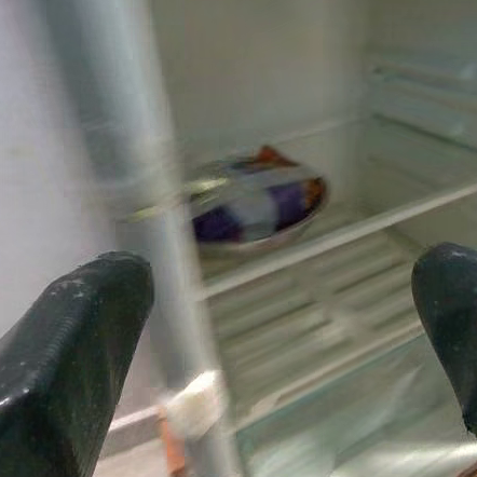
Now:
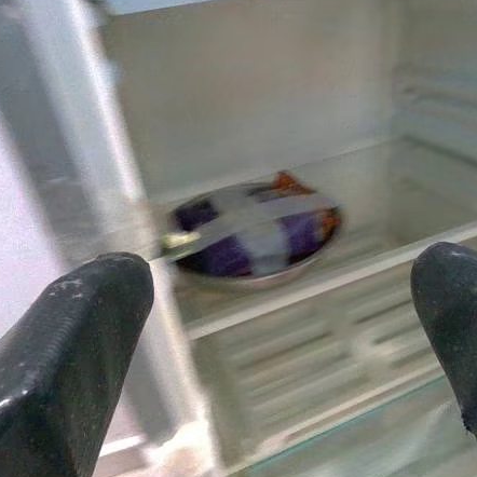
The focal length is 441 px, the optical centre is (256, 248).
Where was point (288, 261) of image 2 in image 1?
[276, 228]
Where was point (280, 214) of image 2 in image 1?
[267, 184]
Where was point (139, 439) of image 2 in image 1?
[158, 388]
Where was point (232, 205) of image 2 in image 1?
[222, 176]
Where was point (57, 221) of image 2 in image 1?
[92, 168]
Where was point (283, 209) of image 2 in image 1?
[269, 180]
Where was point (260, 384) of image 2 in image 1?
[247, 352]
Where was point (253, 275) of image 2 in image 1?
[243, 241]
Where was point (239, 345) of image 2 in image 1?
[223, 318]
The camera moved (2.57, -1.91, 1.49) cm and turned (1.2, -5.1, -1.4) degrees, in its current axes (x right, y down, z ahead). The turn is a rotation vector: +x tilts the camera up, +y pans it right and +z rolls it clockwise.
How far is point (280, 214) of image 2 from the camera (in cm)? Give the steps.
In image 1: (267, 184)
Lens distortion: small
Corrected for the turn = (267, 184) rotated by (-1.2, 5.1, 1.4) degrees = (308, 194)
Parallax in x = 308 - 280 = 28 px
Pixels from centre = 308 - 256 = 52 px
Depth = (focal length · move right - pixels from centre · move ahead) / parallax = (441 · 2.57 - 52 · 1.49) / 28 = (1133.37 - 77.48) / 28 = 1055.89 / 28 = 37.7 cm
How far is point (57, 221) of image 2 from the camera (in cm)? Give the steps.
In image 1: (92, 168)
Lens distortion: small
Corrected for the turn = (92, 168) rotated by (-1.2, 5.1, 1.4) degrees = (138, 176)
Parallax in x = 138 - 57 = 81 px
Pixels from centre = 138 - 256 = -118 px
Depth = (focal length · move right - pixels from centre · move ahead) / parallax = (441 · 2.57 - (-118) · 1.49) / 81 = (1133.37 - (-175.82)) / 81 = 1309.19 / 81 = 16.2 cm
